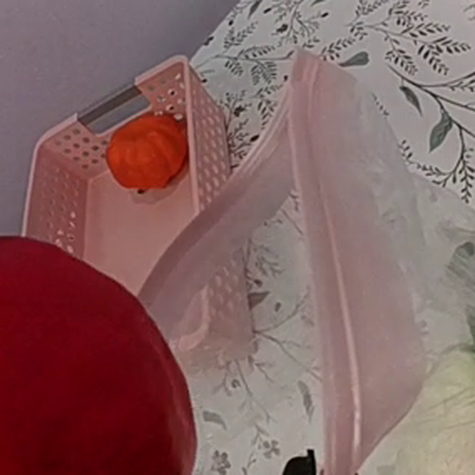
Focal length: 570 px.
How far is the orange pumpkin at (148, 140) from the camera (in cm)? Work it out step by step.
Actual size ≈ 7.4 cm
Opposite edges: (148, 114), (148, 188)
Size in the image = 188 - 114 = 74 px
Depth = focal length * actual size / size in the image = 570 * 7.4 / 74 = 57.0 cm
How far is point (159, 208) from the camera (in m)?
0.558
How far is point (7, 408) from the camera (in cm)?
6.8
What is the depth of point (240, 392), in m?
0.426
